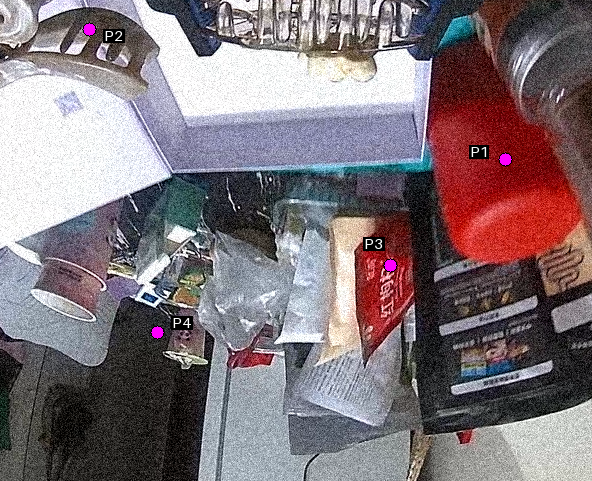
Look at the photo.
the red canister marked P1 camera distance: 211 mm
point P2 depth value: 117 mm
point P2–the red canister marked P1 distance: 224 mm
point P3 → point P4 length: 3306 mm
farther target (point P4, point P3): point P4
